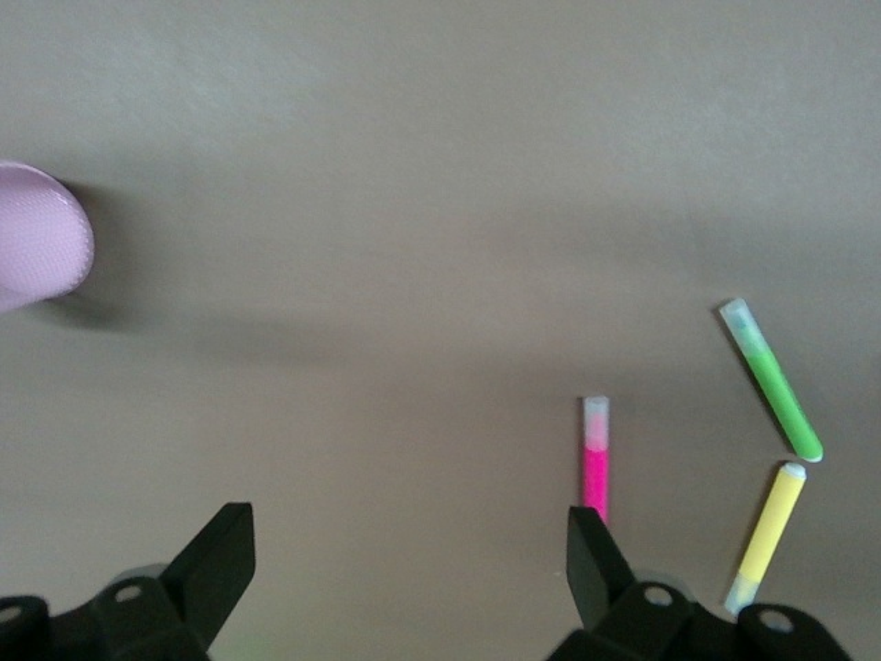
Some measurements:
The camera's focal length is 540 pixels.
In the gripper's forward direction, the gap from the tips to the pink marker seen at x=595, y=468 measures 20.0 centimetres.
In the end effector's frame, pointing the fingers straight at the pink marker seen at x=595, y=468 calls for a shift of 11.4 centimetres to the right and 4.7 centimetres down.
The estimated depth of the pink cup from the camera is 31.2 centimetres.
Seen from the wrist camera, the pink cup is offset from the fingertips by 22.5 centimetres to the left.
